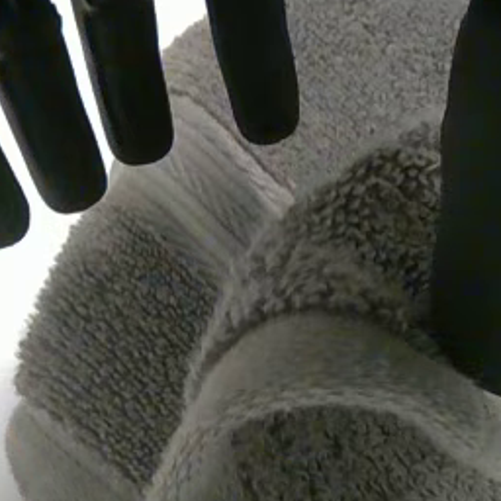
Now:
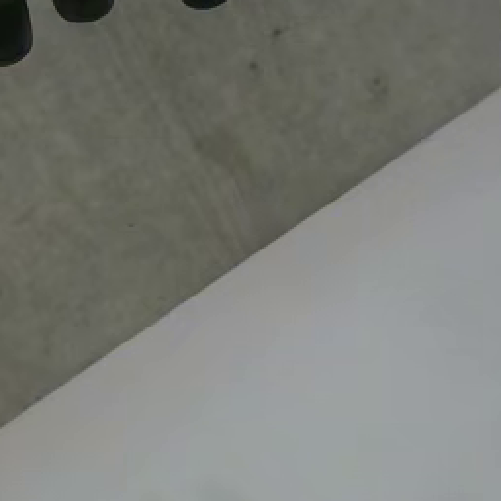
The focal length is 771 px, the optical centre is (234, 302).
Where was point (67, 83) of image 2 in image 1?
out of view
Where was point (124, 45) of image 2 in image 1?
out of view
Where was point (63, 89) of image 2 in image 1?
out of view
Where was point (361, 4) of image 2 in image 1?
out of view
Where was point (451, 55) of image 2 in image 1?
out of view
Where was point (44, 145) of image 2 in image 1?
out of view
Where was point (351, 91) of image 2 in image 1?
out of view
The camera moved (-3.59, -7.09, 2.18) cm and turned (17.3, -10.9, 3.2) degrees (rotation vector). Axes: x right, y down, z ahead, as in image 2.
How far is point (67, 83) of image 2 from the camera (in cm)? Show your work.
In image 1: out of view, so can't triangulate
Depth by eye ≈ 65.1 cm
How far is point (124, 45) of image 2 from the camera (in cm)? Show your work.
In image 1: out of view, so can't triangulate
Depth by eye ≈ 66.7 cm
